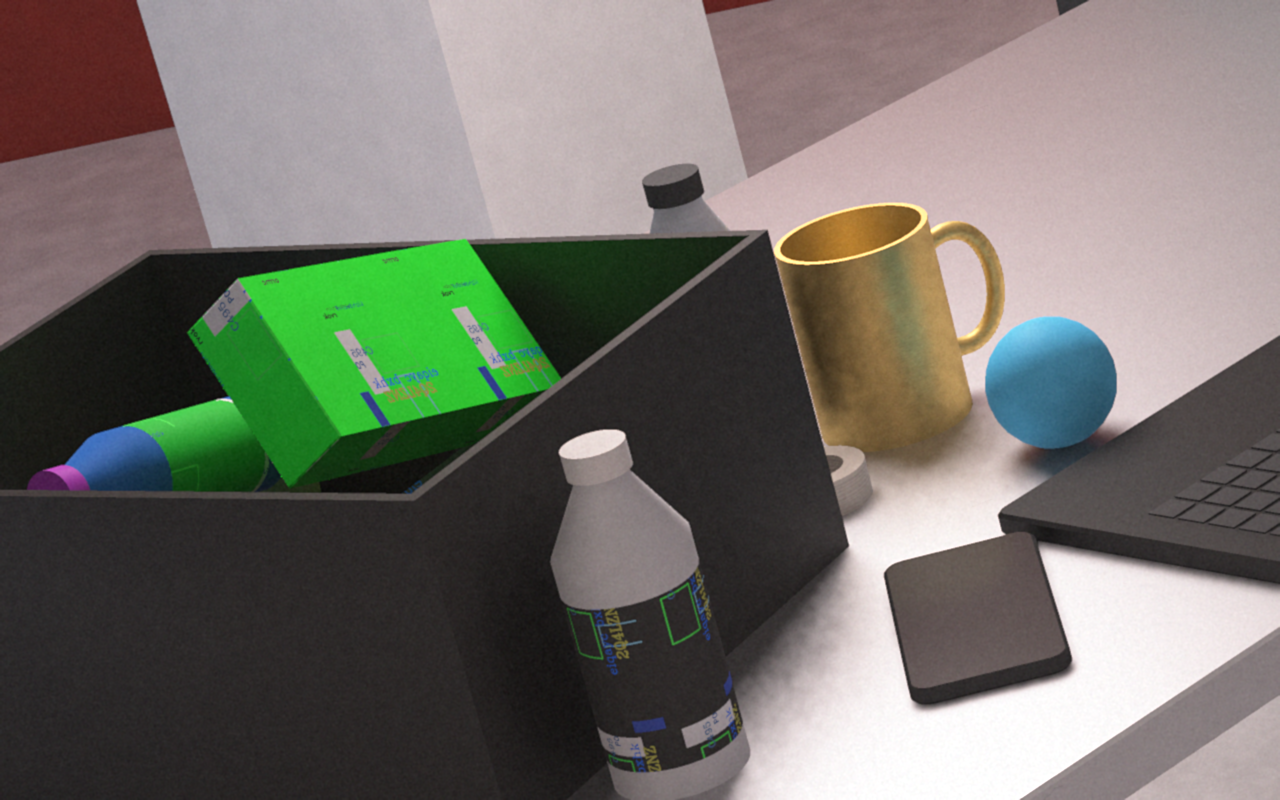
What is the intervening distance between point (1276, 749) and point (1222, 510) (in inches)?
52.78

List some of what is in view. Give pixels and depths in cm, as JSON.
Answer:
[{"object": "phone", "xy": [975, 618], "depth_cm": 201.6}, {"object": "bottle", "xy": [644, 630], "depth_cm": 190.8}]

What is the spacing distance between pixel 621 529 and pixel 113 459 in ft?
1.028

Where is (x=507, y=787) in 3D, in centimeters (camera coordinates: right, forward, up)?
(-5.9, 193.0, -17.2)

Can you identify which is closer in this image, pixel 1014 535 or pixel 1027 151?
pixel 1014 535

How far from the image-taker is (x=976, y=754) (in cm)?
190.2

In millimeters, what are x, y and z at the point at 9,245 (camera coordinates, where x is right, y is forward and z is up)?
(-805, 5565, 197)

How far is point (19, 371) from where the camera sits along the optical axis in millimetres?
2243

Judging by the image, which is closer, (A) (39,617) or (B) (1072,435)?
(A) (39,617)

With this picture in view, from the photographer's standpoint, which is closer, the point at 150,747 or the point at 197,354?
the point at 150,747

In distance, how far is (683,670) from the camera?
1.919 metres

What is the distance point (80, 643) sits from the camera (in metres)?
2.035

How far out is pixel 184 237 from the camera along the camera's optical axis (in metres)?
5.398

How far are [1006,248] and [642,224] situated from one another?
1433mm

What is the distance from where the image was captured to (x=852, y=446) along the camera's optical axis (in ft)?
7.450

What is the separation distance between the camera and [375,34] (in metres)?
3.828

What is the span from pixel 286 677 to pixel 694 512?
214 mm

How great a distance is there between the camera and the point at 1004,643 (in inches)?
78.04
